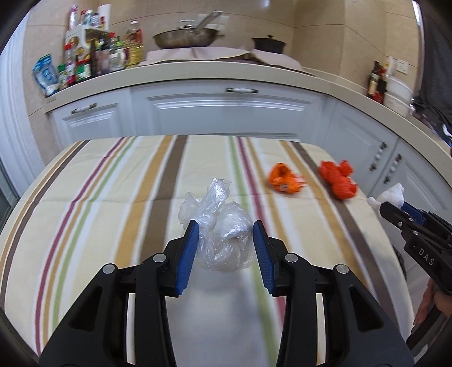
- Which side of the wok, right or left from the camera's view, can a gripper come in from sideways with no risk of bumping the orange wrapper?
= left
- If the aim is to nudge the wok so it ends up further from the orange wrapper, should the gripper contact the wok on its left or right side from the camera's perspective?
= right
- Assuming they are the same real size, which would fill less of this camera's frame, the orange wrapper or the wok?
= the wok
